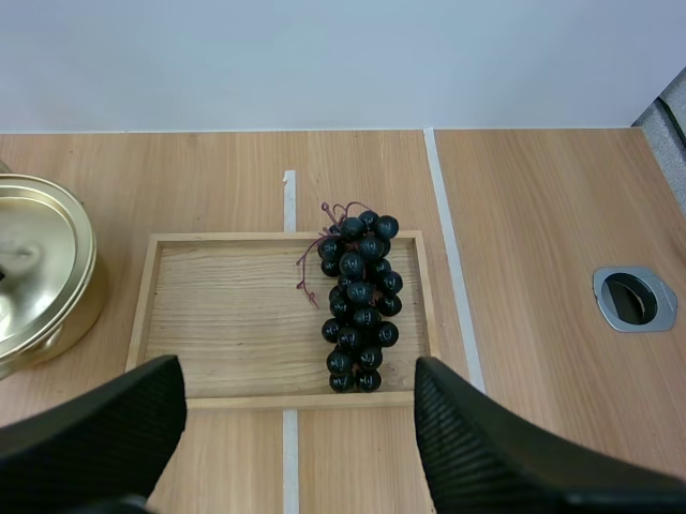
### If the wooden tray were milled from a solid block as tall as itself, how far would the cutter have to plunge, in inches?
0.6 inches

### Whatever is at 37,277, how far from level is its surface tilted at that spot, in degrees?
9 degrees

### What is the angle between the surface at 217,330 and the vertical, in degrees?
90 degrees

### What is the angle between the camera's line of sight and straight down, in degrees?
26 degrees

